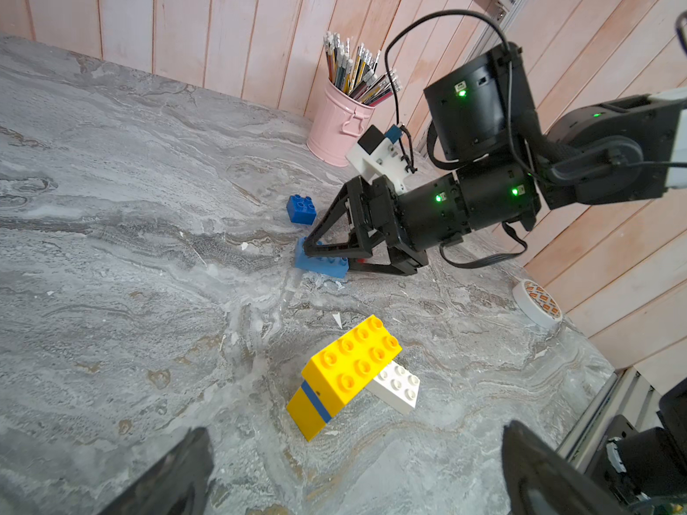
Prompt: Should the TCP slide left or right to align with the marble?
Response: left

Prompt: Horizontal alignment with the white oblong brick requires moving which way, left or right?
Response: right

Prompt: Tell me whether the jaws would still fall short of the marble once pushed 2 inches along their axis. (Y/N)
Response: Y.

